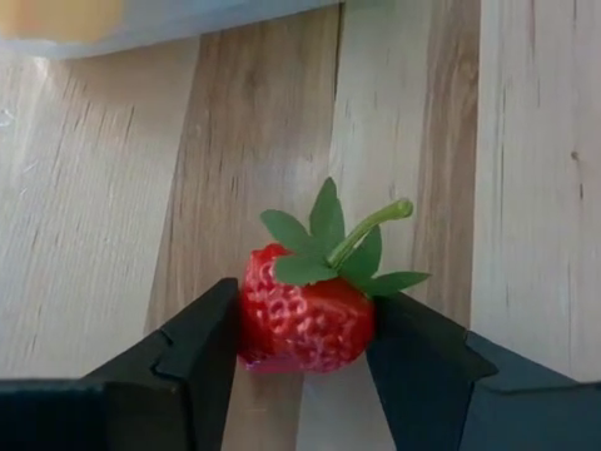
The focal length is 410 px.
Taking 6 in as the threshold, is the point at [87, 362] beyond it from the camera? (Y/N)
N.

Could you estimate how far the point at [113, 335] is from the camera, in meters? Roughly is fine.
0.10 m.

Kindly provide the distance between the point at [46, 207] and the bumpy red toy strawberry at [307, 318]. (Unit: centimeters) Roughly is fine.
8 cm.

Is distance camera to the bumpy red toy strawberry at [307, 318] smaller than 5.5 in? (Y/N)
Y.

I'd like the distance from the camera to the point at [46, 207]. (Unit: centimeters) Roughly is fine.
11 cm.

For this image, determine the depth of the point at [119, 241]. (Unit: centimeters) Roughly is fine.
11 cm.

